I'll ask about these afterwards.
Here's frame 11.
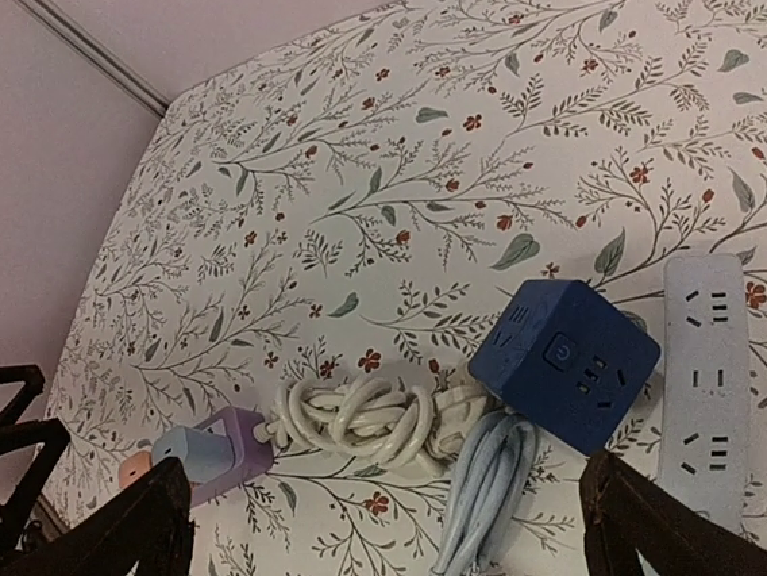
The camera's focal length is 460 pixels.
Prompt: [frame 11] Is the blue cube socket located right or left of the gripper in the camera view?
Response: Right.

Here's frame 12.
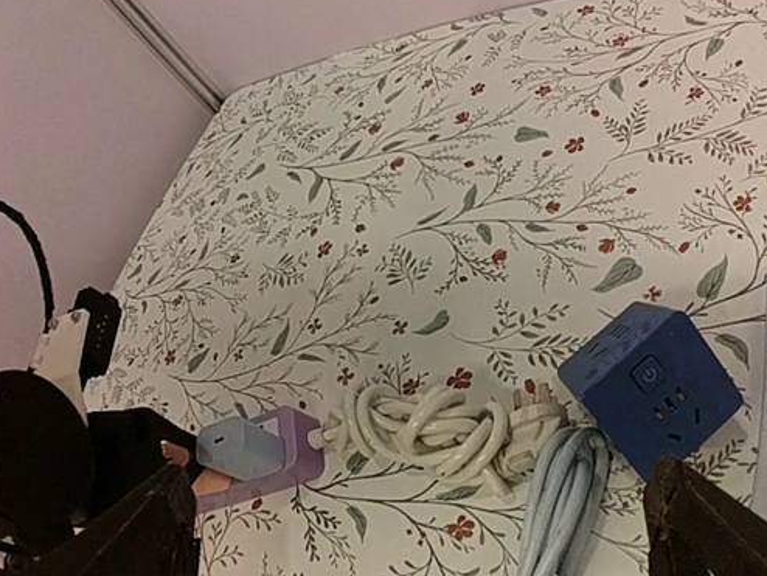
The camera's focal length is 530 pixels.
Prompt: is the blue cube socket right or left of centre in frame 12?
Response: Right.

